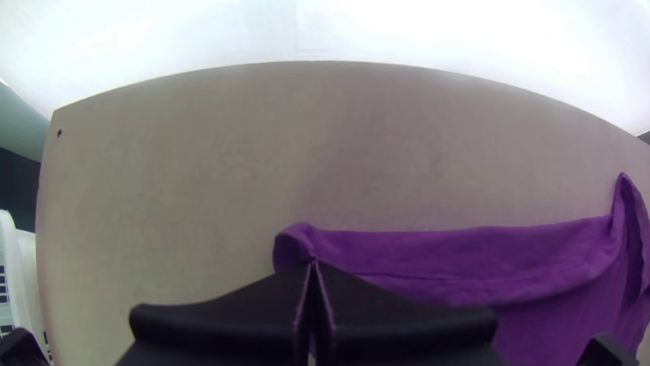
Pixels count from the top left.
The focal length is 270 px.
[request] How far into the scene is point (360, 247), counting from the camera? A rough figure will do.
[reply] 14cm
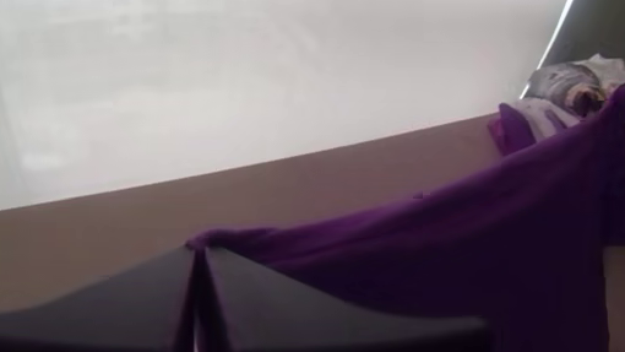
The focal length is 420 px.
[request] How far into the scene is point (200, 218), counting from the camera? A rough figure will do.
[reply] 42cm
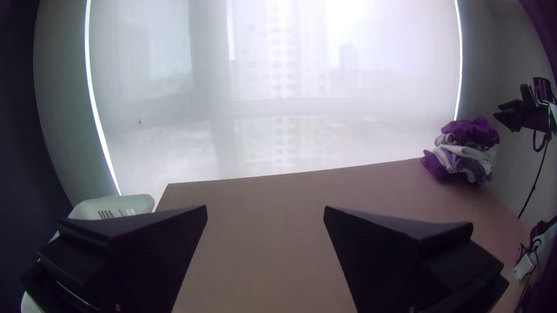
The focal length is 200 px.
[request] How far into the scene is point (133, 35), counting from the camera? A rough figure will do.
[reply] 48cm
